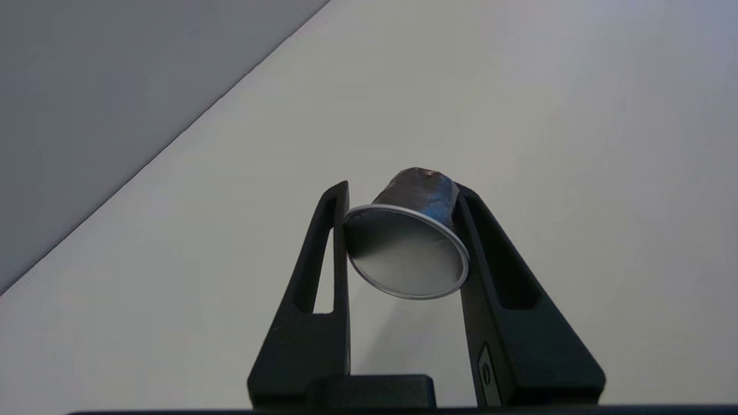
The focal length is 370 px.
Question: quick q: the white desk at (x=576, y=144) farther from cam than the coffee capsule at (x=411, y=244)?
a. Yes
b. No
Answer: a.

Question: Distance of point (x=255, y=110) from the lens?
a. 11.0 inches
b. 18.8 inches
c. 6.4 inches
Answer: a.

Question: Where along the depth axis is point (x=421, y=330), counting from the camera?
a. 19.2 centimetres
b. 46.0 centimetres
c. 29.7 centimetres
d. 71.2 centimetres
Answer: a.

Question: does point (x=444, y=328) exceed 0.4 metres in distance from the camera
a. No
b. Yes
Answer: a.

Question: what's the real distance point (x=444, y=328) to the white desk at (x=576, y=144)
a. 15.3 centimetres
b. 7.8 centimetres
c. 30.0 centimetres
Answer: a.

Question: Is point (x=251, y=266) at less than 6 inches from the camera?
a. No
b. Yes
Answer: a.

